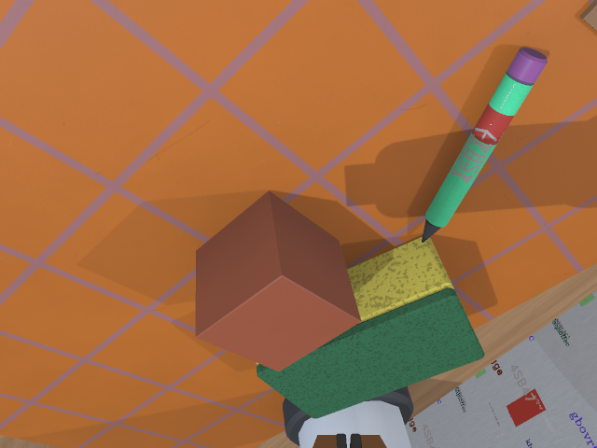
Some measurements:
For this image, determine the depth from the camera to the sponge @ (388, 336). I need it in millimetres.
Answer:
224mm
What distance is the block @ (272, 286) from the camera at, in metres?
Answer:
0.174m
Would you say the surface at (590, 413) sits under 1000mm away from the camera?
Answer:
yes
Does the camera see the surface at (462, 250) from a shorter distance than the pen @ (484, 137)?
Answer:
no
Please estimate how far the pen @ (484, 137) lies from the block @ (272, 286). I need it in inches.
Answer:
3.9in
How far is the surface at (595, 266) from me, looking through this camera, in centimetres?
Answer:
28.3cm
